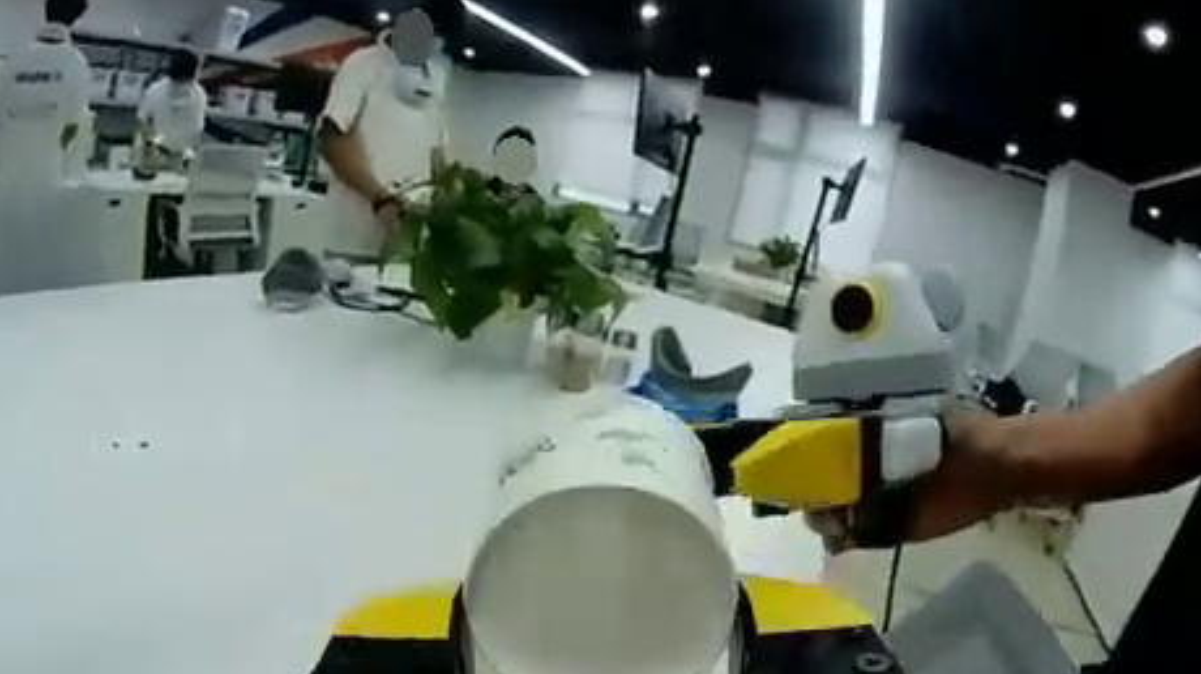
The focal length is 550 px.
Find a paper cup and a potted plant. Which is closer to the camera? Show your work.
Paper cup: pixel (599, 589), depth ≈ 8.4 cm
Potted plant: pixel (494, 254), depth ≈ 76.5 cm
Depths: 8.4 < 76.5
Closer to the camera: paper cup
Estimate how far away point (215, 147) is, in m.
2.284
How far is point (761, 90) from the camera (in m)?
5.441
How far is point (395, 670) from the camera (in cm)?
7.0
